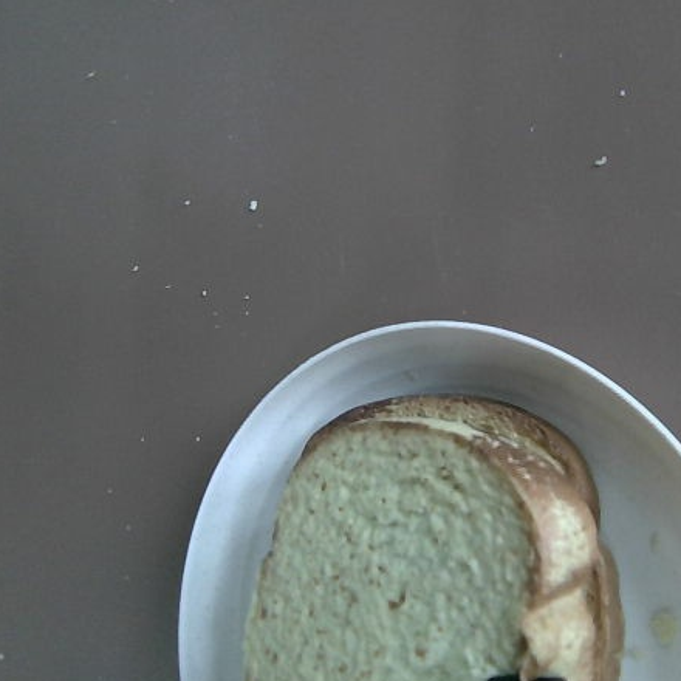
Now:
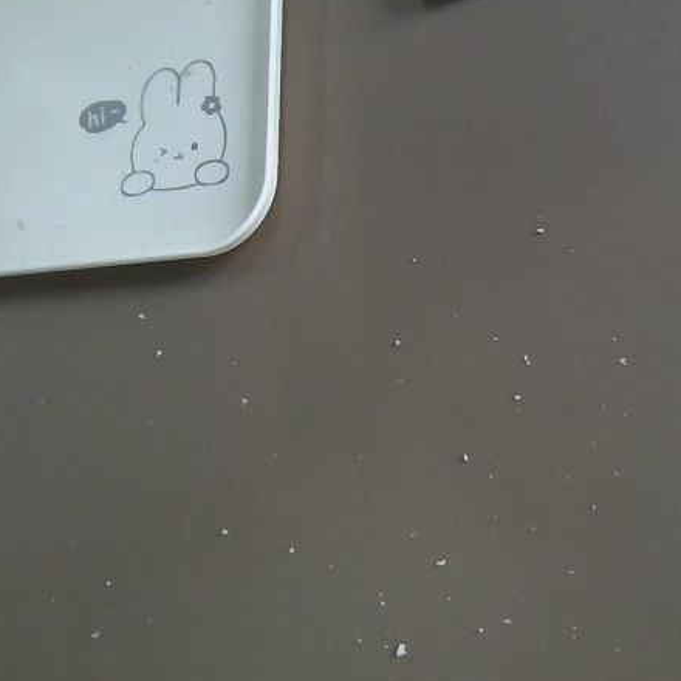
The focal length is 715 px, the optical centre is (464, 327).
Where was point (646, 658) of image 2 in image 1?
out of view
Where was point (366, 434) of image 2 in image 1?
out of view
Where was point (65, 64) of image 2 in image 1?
out of view
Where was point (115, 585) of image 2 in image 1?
[641, 98]
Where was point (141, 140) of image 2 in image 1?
out of view
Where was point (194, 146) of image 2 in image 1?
out of view
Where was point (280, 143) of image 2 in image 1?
out of view
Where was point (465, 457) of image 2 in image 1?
out of view
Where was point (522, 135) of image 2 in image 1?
out of view
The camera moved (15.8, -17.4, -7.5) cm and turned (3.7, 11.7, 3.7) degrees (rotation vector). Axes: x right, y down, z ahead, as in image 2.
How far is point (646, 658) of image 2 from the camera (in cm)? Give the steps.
In image 1: out of view, so can't triangulate
Depth ≈ 24.7 cm
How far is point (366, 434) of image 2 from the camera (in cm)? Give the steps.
In image 1: out of view, so can't triangulate
Depth ≈ 29.0 cm
